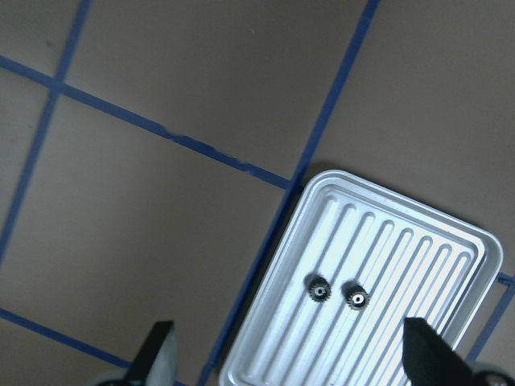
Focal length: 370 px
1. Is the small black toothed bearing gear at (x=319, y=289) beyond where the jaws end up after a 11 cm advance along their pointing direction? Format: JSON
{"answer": true}
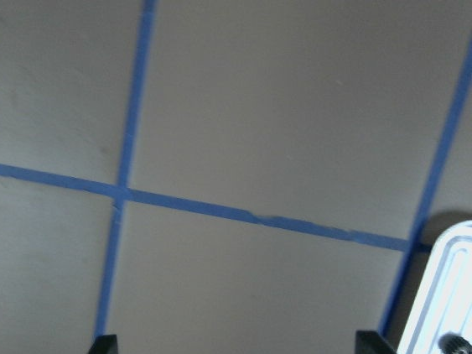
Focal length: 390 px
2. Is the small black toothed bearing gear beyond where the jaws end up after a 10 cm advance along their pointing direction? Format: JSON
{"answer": true}
